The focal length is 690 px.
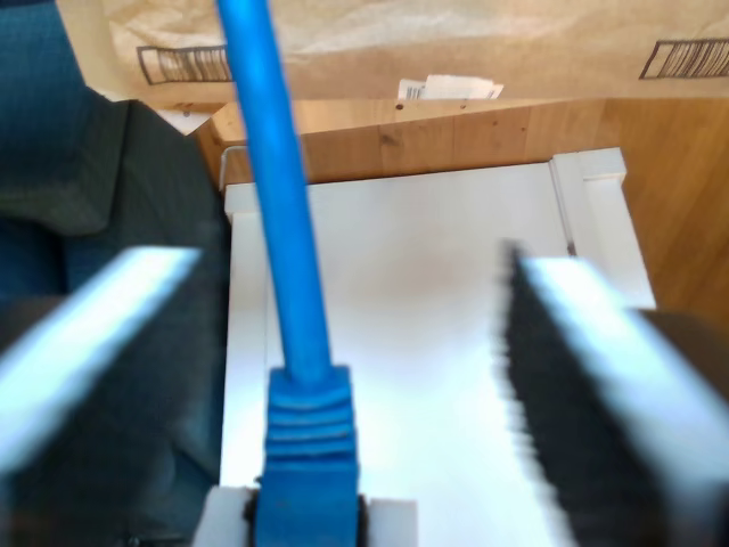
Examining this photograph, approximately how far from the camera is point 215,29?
0.447 m

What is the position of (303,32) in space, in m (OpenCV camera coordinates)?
(-0.046, -0.158, 0.462)

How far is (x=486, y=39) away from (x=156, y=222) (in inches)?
40.51

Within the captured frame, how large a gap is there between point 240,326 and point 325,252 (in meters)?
0.329

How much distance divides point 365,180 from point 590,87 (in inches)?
63.40

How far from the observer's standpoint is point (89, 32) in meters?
0.457

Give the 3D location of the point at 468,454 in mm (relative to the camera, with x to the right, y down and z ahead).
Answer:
(228, 435, 1652)

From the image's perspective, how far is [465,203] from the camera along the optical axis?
81.12 inches

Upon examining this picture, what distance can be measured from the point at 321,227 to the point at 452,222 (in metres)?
0.383

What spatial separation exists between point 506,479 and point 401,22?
4.433 ft

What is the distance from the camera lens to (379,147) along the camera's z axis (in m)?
2.068

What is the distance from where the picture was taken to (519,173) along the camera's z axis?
2096mm

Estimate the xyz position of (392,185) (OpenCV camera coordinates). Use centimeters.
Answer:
(6.0, -26.2, 211.6)

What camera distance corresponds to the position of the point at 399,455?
1.676 meters

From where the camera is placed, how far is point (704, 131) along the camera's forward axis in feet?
6.632

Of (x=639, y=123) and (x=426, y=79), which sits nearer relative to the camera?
(x=426, y=79)

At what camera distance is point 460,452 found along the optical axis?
65.20 inches

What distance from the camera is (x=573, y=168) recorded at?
6.822ft

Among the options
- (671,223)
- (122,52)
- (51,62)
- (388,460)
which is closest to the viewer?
(122,52)

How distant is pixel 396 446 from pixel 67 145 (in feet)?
3.398

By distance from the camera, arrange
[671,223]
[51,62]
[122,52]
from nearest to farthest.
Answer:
[122,52] → [51,62] → [671,223]

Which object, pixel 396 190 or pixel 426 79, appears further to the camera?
pixel 396 190

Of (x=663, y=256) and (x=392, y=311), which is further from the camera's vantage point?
(x=663, y=256)
